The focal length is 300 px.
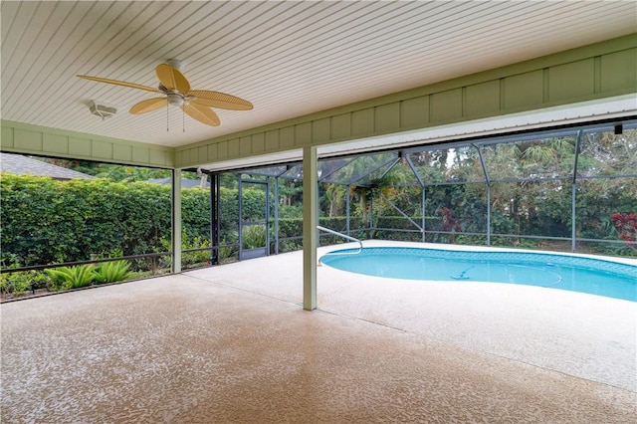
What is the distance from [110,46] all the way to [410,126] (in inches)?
117

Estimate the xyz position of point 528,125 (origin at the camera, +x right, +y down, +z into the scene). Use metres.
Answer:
(2.58, -1.06, 3.74)

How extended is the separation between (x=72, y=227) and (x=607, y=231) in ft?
46.6

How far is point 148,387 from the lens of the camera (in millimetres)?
2547

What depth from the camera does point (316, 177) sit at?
181 inches

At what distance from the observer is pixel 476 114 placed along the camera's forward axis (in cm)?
304

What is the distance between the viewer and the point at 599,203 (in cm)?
956

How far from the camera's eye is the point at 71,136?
17.5ft

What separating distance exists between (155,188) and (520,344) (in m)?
7.81

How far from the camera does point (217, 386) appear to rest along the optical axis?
2553 millimetres

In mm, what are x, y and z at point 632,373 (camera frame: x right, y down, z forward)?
(2837, 1461, 2742)

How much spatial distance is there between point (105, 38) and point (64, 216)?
5.19 m

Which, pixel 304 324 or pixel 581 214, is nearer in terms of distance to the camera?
pixel 304 324

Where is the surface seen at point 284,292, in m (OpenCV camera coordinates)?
(-0.62, 1.45, 5.51)

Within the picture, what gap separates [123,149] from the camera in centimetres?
603

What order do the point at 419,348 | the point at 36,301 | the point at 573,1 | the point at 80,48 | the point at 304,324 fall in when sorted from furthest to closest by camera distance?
the point at 36,301
the point at 304,324
the point at 419,348
the point at 80,48
the point at 573,1

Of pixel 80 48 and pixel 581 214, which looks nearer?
pixel 80 48

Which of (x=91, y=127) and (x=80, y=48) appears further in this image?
(x=91, y=127)

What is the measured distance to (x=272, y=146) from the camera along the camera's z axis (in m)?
4.93

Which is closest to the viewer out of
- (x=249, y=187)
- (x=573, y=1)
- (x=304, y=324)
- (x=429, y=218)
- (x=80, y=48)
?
(x=573, y=1)

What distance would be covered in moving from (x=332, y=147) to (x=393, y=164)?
6427 mm

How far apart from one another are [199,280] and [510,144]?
38.5 ft

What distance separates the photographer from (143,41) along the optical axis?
96.0 inches
